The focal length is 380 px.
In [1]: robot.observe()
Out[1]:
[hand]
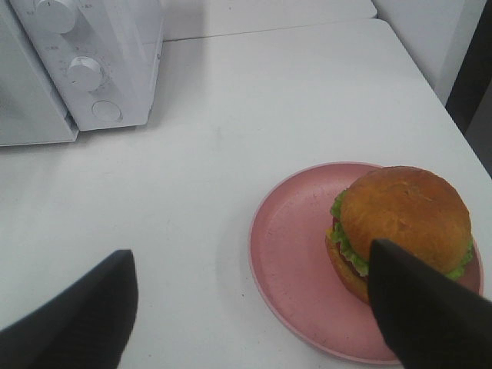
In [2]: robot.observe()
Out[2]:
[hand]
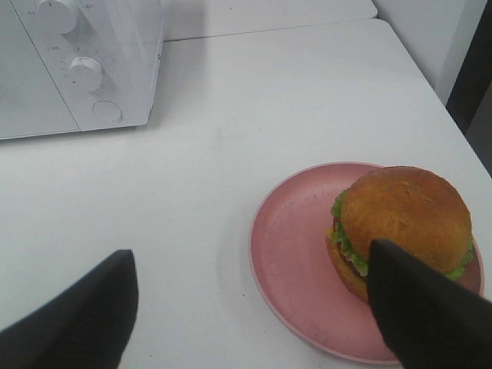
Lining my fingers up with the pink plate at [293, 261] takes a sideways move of 4.7 cm right.
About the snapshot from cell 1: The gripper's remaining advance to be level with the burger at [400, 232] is 13.3 cm.
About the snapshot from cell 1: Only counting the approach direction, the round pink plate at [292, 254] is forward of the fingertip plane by 23.2 cm.
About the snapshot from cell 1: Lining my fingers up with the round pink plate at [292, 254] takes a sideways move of 4.7 cm right.
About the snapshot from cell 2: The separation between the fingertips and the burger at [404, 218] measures 18.0 cm.
